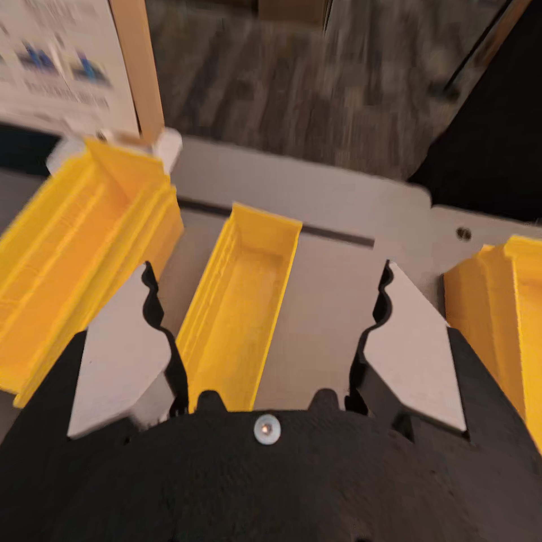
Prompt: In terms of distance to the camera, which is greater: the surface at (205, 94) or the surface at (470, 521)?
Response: The surface at (205, 94).

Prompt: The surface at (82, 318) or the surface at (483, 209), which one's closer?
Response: The surface at (82, 318).

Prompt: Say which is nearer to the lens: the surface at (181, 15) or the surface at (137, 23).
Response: The surface at (137, 23).

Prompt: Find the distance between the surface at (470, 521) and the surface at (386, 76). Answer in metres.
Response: 2.535 m.

